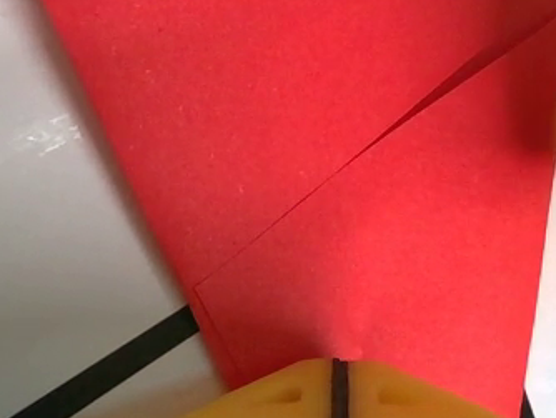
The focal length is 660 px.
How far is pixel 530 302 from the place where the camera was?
0.399 feet

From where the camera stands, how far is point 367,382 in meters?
0.09

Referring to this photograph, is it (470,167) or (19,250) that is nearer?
(19,250)

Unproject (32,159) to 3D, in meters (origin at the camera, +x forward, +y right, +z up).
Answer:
(0.077, -0.028, 0.006)

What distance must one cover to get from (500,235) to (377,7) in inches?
1.84

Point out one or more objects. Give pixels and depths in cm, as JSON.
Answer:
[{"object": "paper", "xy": [300, 2], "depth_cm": 9.2}]

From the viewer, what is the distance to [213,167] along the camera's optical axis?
8.7 centimetres

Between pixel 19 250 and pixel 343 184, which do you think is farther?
pixel 343 184

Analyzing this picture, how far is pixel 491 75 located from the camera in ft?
0.37

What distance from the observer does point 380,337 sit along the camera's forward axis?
10.3 centimetres

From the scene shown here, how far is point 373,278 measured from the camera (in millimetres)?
101

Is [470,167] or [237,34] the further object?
[470,167]

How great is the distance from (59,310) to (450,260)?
0.204 ft

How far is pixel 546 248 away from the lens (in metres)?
0.12

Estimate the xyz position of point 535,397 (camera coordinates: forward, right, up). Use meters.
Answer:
(0.124, 0.049, -0.036)

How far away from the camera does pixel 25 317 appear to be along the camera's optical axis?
3.05 inches

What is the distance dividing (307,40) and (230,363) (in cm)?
4.6

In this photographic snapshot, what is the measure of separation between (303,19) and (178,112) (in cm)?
2.4
